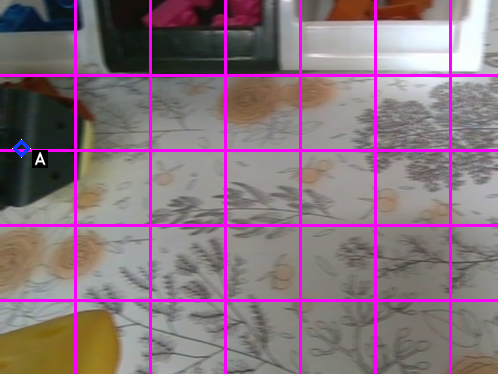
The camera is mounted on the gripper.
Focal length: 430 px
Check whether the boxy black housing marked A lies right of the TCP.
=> no
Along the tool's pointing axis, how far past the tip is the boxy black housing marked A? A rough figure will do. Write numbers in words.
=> five inches
